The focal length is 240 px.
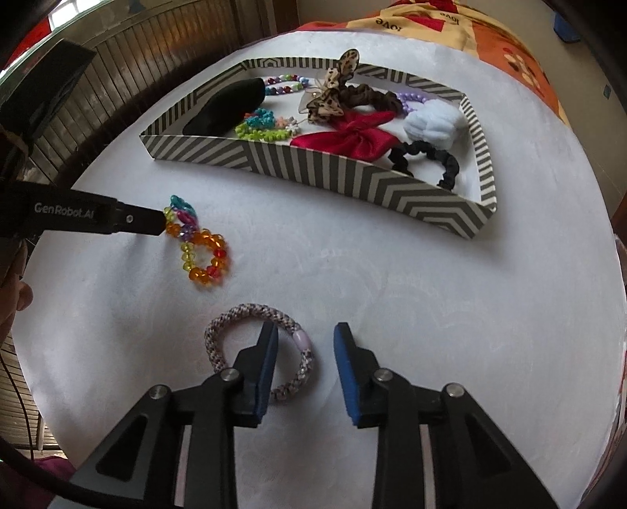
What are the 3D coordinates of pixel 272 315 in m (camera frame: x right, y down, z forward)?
(-0.017, 0.027, 0.132)

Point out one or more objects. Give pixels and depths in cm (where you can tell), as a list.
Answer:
- white fluffy scrunchie (431, 121): 16.2 cm
- patterned blanket (450, 23)
- multicoloured bead bracelet (197, 244)
- black scrunchie (426, 160): 18.0 cm
- speckled pink braided hair tie (213, 334)
- striped tray (313, 172): 15.7 cm

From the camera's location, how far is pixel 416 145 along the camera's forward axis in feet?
0.56

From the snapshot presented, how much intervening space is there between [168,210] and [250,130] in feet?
0.38

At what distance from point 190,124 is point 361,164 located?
188 mm

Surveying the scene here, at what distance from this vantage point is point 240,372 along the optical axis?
0.08 meters

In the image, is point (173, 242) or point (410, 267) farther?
point (173, 242)

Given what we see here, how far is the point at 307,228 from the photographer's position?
0.519ft

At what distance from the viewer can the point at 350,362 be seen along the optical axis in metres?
0.09

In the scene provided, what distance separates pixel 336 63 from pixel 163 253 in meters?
0.32

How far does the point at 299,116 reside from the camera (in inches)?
8.70

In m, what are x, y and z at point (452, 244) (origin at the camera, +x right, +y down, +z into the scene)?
(0.105, -0.016, 0.146)

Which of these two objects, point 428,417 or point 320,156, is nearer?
point 428,417

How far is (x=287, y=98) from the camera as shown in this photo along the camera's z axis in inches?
9.60

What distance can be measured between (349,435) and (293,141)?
7.91 inches

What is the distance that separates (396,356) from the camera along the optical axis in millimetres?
121

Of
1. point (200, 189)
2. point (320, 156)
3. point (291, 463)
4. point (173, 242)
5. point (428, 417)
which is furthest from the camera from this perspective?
point (200, 189)

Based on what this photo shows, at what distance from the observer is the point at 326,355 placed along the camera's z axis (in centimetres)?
12.4
